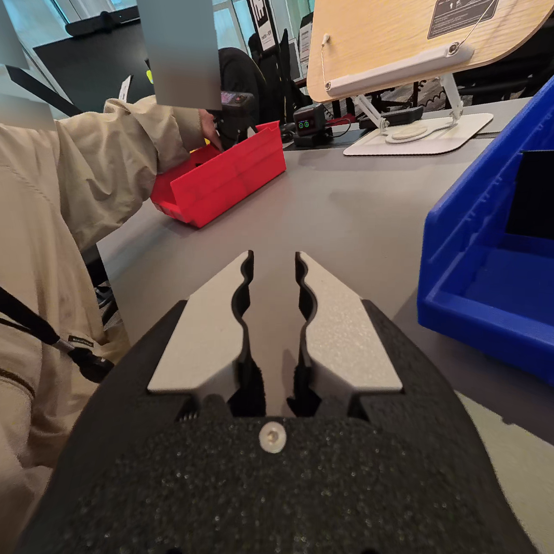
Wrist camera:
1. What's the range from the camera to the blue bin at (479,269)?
Roughly 0.197 m.
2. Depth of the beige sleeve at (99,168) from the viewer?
Roughly 0.466 m.
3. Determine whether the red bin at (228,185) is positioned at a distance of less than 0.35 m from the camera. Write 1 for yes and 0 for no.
0
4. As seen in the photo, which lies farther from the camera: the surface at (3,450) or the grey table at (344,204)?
The grey table at (344,204).
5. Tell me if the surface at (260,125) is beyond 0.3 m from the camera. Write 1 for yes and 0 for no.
1
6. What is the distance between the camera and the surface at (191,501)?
Roughly 0.041 m.
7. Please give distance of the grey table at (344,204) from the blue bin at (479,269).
Roughly 0.210 m.
